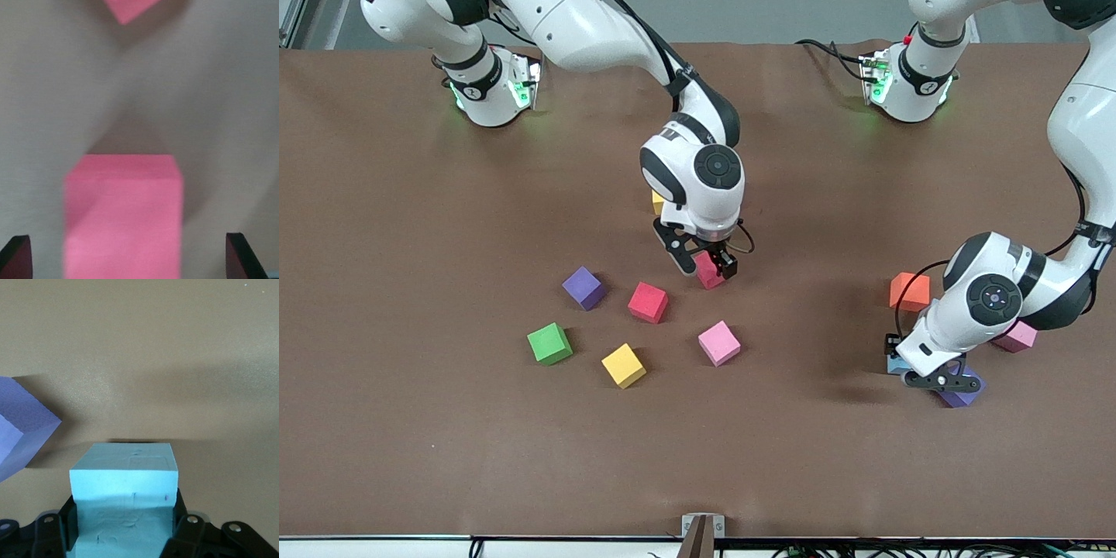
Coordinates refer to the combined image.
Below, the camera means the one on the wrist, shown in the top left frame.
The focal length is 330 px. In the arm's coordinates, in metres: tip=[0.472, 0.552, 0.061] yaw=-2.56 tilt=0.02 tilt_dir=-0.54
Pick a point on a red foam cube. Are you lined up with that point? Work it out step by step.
Red foam cube: pixel (124, 221)
Where the gripper would land: (128, 238)
Gap right in the image ≈ -0.003 m
Gap up in the image ≈ 0.009 m
Image right, in the arm's axes = (cos(yaw), sin(yaw)) = (cos(-2.56), sin(-2.56)) = (-0.836, -0.549)
Image up, in the arm's axes = (-sin(yaw), cos(yaw)) = (0.549, -0.836)
Move = gap right × image right + gap up × image up = -0.003 × (-0.836, -0.549) + 0.009 × (0.549, -0.836) = (0.007, -0.006) m
Target = tip + move = (0.472, 0.552) + (0.007, -0.006) = (0.479, 0.546) m
Length of the move = √(0.007² + (-0.006)²) = 0.009 m
Lined up (within 0.02 m)? 0.009 < 0.02, so yes
